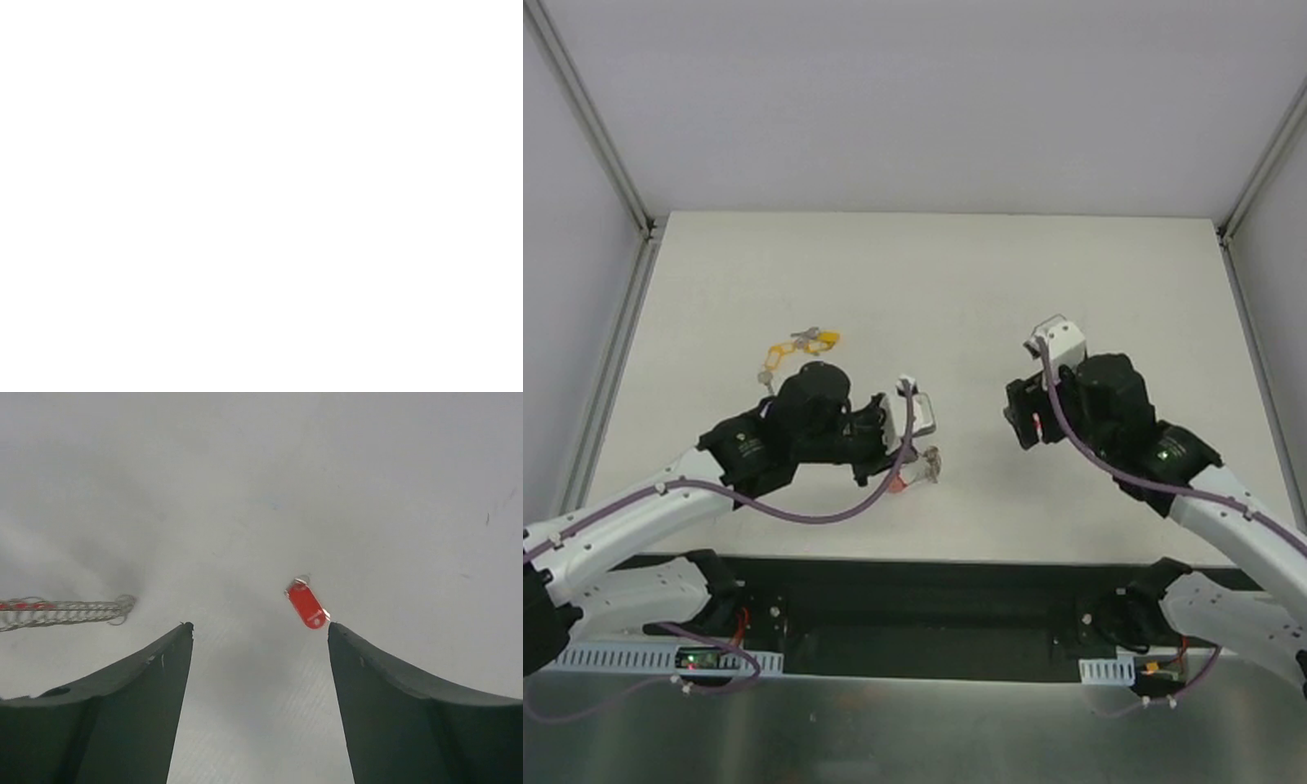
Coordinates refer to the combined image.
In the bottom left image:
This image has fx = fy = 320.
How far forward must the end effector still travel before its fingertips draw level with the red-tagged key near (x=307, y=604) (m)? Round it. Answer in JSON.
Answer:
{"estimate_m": 0.11}
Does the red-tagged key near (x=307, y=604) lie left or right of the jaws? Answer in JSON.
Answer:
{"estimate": "right"}
